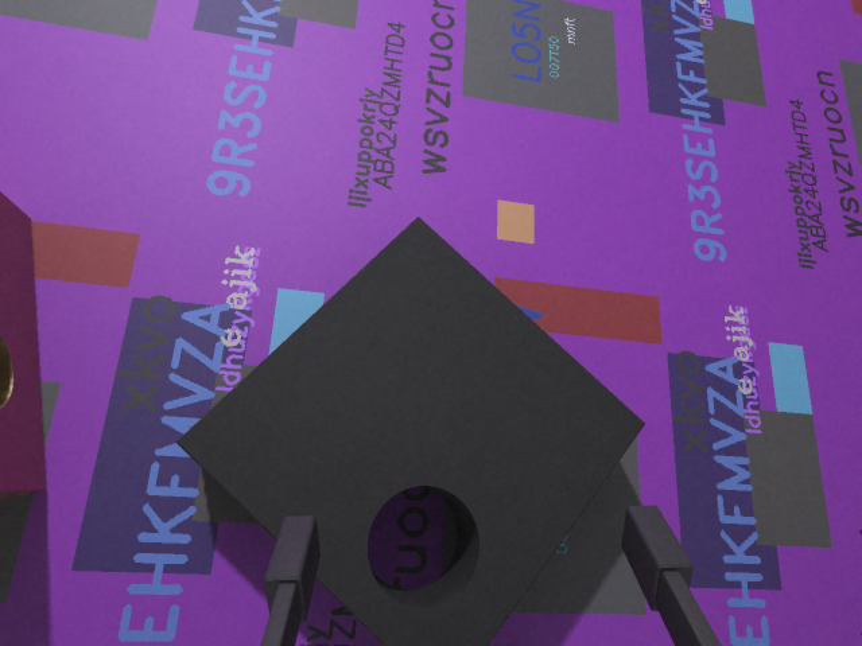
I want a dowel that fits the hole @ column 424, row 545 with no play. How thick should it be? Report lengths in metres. 0.034
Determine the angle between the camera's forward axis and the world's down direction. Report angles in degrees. 19
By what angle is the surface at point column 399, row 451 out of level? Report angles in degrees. 0
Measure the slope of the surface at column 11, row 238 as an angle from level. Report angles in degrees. 90
